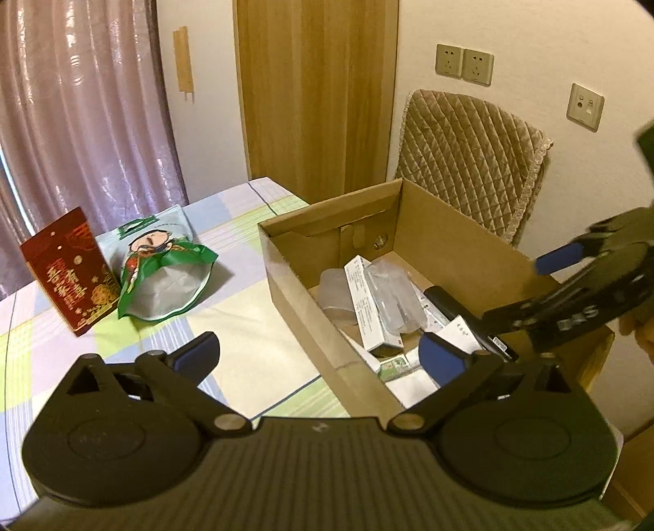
Q1. From the camera's point of view, is the spot at pixel <155, 117> or the spot at pixel <307, 279> farther away?
(A) the spot at pixel <307, 279>
(B) the spot at pixel <155, 117>
A1. B

Q2. In this picture, how far from the camera is the spot at pixel <221, 311>?
(A) 37 cm
(B) 11 cm
(C) 20 cm
(D) 68 cm
A2. A

Q3. Can you tell me which is farther away, the green snack bag located at <164, 278> or the spot at pixel <203, 360>?
(A) the spot at pixel <203, 360>
(B) the green snack bag located at <164, 278>
A3. B

Q4. What is the true 3D distance from the spot at pixel <477, 98> to the green snack bag located at <164, 278>?
(A) 17 cm
(B) 74 cm
(C) 45 cm
(D) 28 cm
A4. B

Q5. For this image, determine the depth of the spot at pixel <477, 98>.
(A) 100 cm
(B) 58 cm
(C) 33 cm
(D) 173 cm
A5. B

Q6. Find out if the spot at pixel <510, 114> is farther than 30 cm from the camera
(A) Yes
(B) No
A6. A

Q7. Give the depth of the spot at pixel <79, 249> relative to the camera.
(A) 29 cm
(B) 61 cm
(C) 129 cm
(D) 272 cm
A7. A

Q8. Find the real distance, not the image one, between the spot at pixel <221, 311> and the spot at pixel <203, 360>.
(A) 15 cm
(B) 27 cm
A8. B

